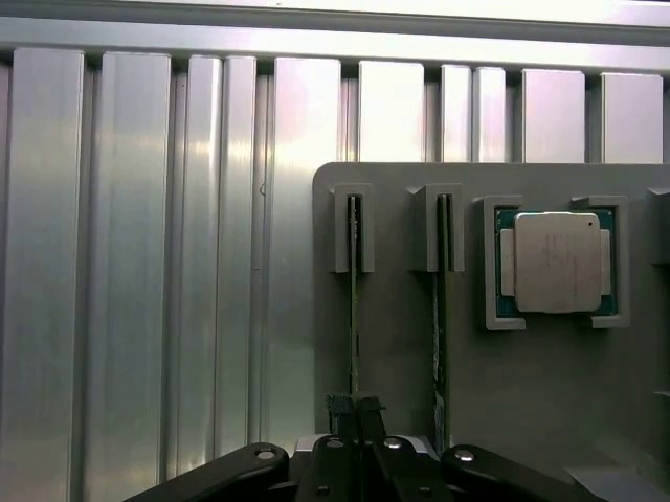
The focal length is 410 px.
1. Can you estimate how wide the square silver processor chip located at (557,245) actually is? (Unit: cm) Roughly is fine.
~4 cm
2. Estimate depth: the square silver processor chip located at (557,245). (Unit: cm) Roughly is fine.
~17 cm
